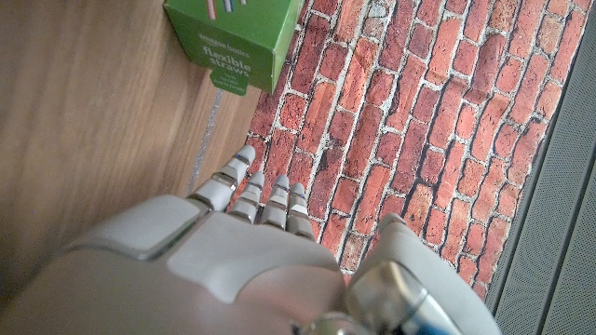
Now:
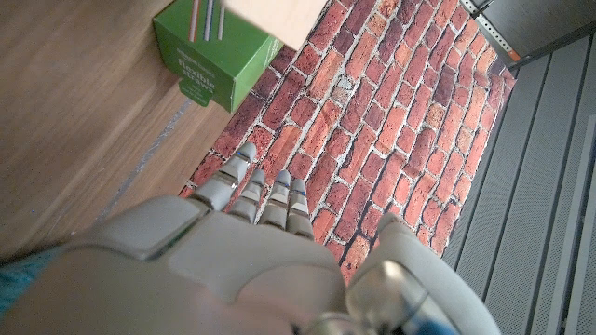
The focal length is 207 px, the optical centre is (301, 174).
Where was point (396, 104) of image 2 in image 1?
[447, 15]
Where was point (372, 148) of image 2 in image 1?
[423, 81]
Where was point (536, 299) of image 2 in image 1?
out of view
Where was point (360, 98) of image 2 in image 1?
[399, 22]
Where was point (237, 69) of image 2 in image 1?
[272, 37]
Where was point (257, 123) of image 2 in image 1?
[287, 91]
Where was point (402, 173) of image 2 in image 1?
[464, 102]
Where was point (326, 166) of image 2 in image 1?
[370, 117]
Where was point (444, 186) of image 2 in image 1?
[522, 103]
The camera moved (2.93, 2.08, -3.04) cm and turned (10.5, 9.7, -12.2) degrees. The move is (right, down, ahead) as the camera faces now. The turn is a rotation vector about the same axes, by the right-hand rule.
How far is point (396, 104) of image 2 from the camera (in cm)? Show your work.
In image 1: (447, 15)
Lens distortion: small, but non-square pixels can throw off triangulation
Depth by eye ≈ 73.6 cm
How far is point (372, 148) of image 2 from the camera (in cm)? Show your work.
In image 1: (423, 81)
Lens distortion: small, but non-square pixels can throw off triangulation
Depth by eye ≈ 68.8 cm
